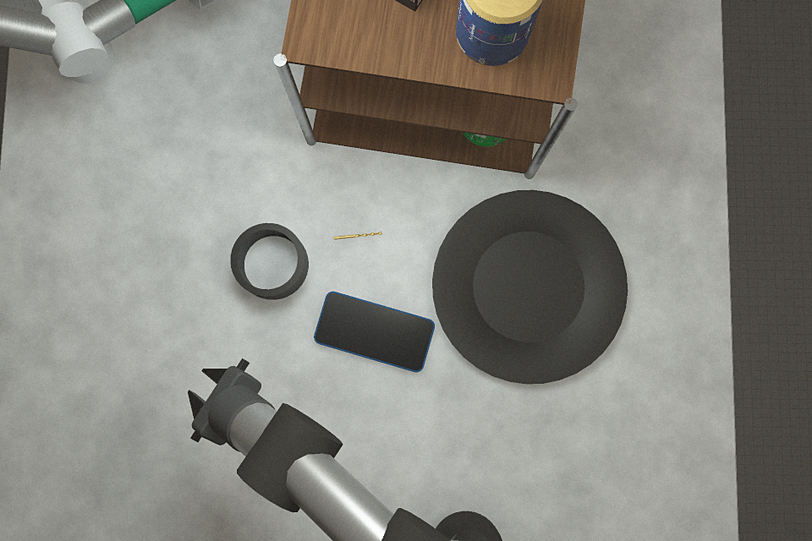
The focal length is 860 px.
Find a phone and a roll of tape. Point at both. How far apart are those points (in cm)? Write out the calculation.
Phone: at (374, 331), depth ≈ 111.1 cm
Roll of tape: at (252, 238), depth ≈ 110.8 cm
Gap in the image plane ≈ 19.7 cm
Depth gap = 111.1 − 110.8 = 0.3 cm
Total distance = √(gap in the image plane² + depth gap²) = √(19.7² + 0.3²) = 19.7 cm
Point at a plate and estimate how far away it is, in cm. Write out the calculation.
Location: (529, 286)
Edge pixels: (432, 287), (627, 287)
Span in pixels = 627 − 432 = 195 px
Real span ≈ 25.1 cm
Distance from the camera = focal length × real span / span in pixels = 860 × 25.1 / 195 = 110.7 cm
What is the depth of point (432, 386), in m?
1.11
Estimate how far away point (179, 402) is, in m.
1.11
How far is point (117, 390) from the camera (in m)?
1.11
